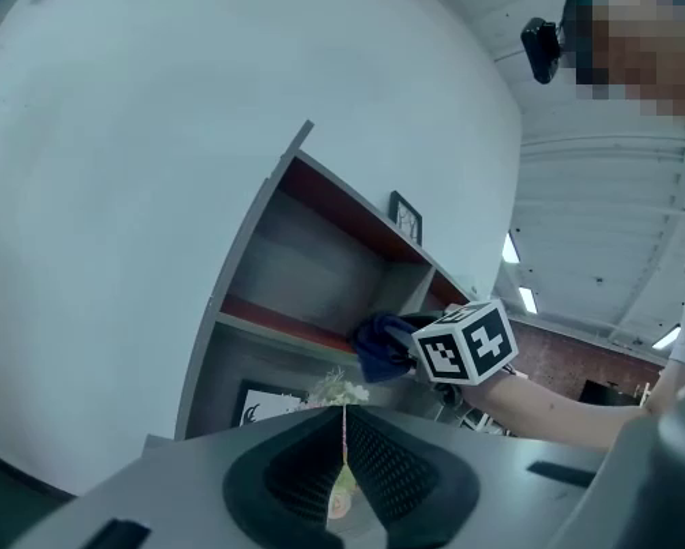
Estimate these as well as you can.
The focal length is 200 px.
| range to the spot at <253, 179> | 34.0 cm |
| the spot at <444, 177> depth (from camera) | 58.1 cm |
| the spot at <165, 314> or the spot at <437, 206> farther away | the spot at <437, 206> |
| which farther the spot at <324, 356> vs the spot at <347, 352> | the spot at <324, 356> |
